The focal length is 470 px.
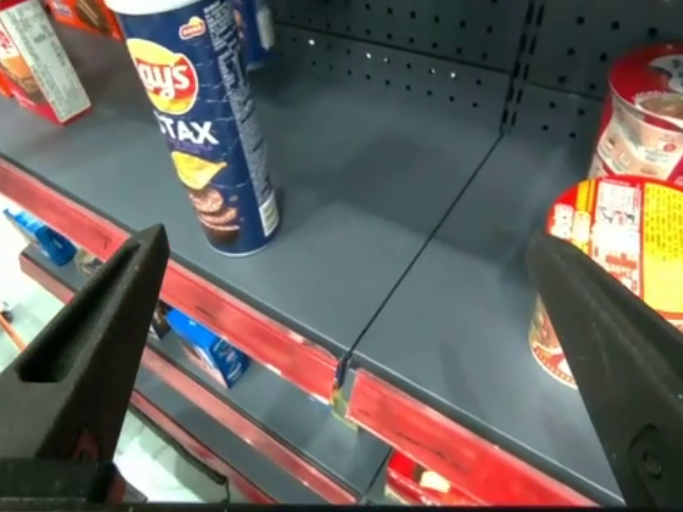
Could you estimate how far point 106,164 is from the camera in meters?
0.483

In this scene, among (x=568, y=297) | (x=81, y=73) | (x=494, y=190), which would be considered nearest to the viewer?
(x=568, y=297)

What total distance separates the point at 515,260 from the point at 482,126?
165 mm

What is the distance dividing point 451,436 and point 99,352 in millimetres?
260

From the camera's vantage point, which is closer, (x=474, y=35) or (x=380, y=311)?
(x=380, y=311)

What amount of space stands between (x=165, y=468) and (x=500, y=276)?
105.4 cm

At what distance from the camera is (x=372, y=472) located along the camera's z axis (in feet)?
2.104

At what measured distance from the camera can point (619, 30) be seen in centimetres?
38.1

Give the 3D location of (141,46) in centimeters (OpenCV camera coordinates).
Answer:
(-11.0, -11.6, 25.5)

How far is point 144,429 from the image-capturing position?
1.179 meters

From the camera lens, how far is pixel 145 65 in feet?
0.871

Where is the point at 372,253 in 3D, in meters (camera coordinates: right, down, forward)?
(0.024, -0.002, 0.381)

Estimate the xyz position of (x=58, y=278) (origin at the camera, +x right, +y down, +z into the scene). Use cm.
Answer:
(-56.8, 4.6, 91.8)

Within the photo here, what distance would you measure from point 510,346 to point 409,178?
178 mm

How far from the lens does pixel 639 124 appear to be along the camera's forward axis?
0.332 m

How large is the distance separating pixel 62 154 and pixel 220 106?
315mm

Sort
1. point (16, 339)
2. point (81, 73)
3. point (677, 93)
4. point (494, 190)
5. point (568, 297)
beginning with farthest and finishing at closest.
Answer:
point (16, 339) → point (81, 73) → point (494, 190) → point (677, 93) → point (568, 297)

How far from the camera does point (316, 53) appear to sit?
1.753ft

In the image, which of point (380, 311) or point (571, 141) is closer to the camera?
point (380, 311)

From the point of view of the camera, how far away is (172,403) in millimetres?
1051

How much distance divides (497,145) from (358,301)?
0.217 meters

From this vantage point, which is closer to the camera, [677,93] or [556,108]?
[677,93]

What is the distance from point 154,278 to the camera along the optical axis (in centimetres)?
10.9
